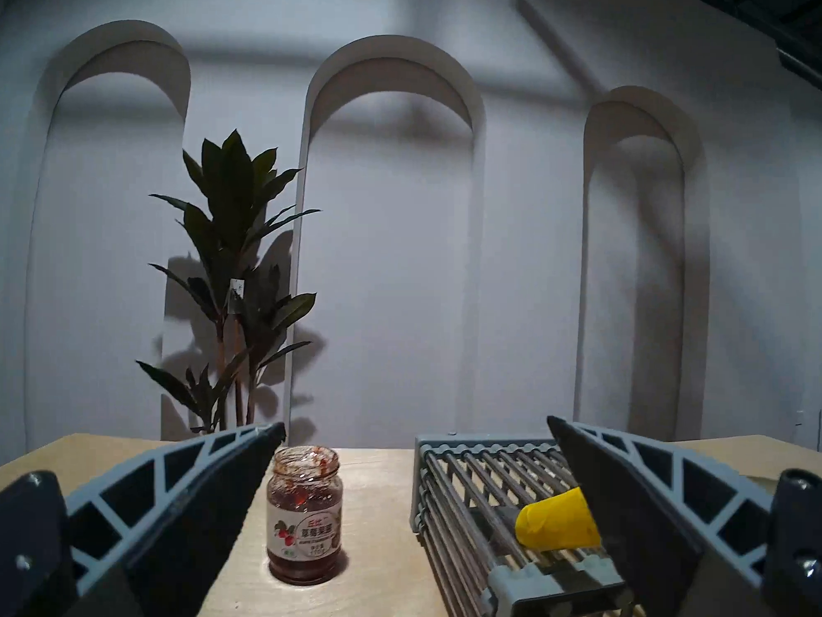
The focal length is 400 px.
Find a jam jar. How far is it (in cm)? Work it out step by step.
Location: (303, 486)
Endpoints: (304, 446), (304, 584)
Size in the image = 584 - 446 = 138 px
Real size ≈ 10.1 cm
Distance from the camera = focal length · real size / size in the image = 400 · 10.1 / 138 = 29.3 cm
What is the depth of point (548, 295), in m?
1.833
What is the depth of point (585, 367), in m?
2.076
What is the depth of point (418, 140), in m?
1.913
